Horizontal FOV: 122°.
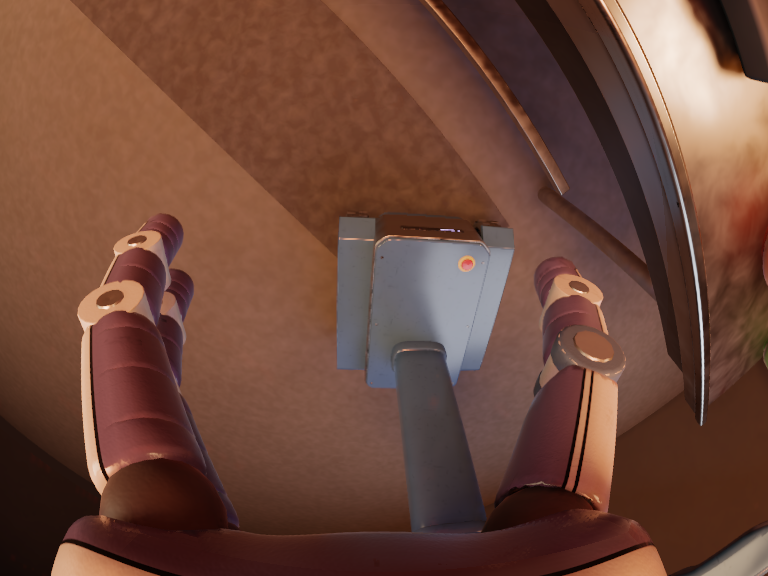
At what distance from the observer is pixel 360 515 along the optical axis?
241.6 centimetres

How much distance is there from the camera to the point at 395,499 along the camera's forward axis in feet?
7.448

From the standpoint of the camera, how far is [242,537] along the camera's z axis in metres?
0.033

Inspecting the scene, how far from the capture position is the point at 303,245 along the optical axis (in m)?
1.205

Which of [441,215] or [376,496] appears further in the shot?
[376,496]

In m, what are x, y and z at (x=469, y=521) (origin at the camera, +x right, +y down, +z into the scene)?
(0.171, 0.468, 0.607)

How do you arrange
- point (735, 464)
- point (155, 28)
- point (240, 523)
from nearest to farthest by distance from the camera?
point (155, 28) → point (735, 464) → point (240, 523)

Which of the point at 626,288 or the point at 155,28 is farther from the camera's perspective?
the point at 626,288

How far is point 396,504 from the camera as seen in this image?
232.2 centimetres

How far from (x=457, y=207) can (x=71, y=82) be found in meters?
1.468

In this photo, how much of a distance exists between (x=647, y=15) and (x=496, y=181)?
3.204 ft

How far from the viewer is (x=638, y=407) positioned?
76.28 inches

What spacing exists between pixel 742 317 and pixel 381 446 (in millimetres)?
1817

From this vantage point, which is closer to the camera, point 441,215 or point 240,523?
point 441,215

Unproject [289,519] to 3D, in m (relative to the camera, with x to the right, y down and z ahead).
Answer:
(-0.768, 1.881, 2.454)

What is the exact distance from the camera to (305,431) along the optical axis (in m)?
1.763

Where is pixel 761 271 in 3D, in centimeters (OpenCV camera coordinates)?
(52.0, -2.3, 30.2)

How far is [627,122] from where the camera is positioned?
0.236 metres

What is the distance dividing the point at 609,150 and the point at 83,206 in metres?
1.597

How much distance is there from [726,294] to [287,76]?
1.115 meters

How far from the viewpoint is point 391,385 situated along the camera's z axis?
1.200 metres

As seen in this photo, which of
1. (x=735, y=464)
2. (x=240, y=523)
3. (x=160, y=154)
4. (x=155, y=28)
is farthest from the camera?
(x=240, y=523)

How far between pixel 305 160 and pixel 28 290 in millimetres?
1629
